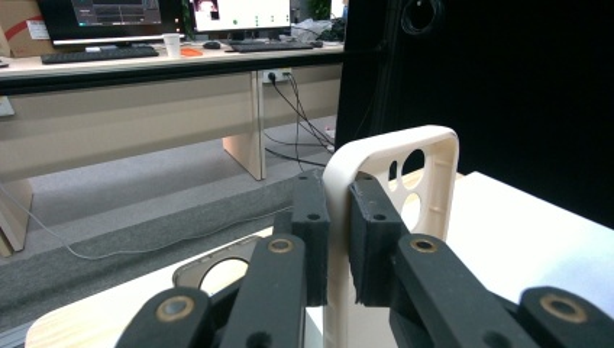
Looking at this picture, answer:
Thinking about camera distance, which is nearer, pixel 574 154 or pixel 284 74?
pixel 574 154

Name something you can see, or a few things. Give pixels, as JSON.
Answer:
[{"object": "case", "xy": [411, 174]}]

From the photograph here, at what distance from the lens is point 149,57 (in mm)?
1427

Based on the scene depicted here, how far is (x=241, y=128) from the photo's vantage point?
1.747 meters

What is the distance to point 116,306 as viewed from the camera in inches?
15.99

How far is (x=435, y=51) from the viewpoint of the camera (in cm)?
130.1

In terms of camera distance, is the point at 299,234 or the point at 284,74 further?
the point at 284,74

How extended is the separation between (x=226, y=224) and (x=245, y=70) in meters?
0.793

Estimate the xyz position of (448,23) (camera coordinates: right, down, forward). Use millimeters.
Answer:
(557, -591, 1227)

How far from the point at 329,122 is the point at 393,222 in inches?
84.84

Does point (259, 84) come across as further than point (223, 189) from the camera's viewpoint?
No

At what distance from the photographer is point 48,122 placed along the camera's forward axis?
1.262m

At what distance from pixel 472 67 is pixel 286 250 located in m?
1.353

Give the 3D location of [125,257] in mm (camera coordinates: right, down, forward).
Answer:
(-800, 366, 1377)

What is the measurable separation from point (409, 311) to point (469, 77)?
135.0 centimetres

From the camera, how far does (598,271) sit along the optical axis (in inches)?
17.40

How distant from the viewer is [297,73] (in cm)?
173.9

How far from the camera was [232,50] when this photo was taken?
162.1 cm
